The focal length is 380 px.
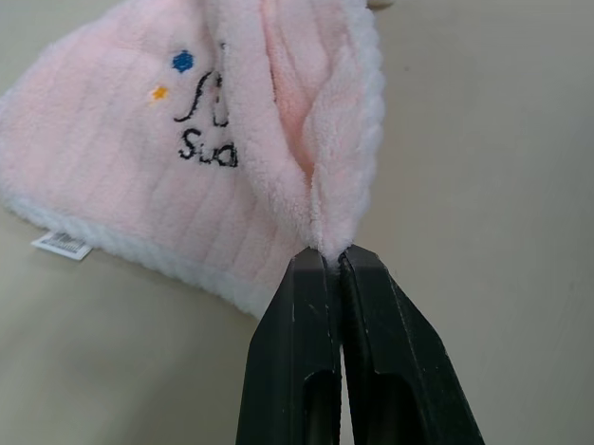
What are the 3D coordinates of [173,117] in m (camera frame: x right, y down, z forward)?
(-0.052, -0.044, 0.156)

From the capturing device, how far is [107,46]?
0.565 ft

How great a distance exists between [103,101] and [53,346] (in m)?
0.10

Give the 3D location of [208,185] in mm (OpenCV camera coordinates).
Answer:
(-33, -14, 138)

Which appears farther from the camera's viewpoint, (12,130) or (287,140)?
(12,130)

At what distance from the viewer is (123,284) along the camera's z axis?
0.14 m

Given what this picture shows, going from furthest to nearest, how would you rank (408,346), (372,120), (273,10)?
1. (273,10)
2. (372,120)
3. (408,346)

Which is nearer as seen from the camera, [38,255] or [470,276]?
[470,276]

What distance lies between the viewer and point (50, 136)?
0.538ft

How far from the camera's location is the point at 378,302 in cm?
6.8

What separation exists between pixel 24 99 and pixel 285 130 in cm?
13.0

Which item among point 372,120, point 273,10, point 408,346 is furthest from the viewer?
point 273,10

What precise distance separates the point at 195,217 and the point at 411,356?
0.314 feet

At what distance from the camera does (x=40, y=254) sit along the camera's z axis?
150mm

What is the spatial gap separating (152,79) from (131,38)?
0.088 feet

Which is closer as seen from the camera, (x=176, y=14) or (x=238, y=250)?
(x=238, y=250)

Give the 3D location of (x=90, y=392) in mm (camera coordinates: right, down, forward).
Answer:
(-67, 55, 120)

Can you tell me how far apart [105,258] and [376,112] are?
113 millimetres

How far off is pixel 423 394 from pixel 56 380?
0.406 feet

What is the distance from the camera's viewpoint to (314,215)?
0.303 ft

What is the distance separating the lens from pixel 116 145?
0.16 meters

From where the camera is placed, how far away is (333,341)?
6.3 centimetres

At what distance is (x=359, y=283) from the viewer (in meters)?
0.07
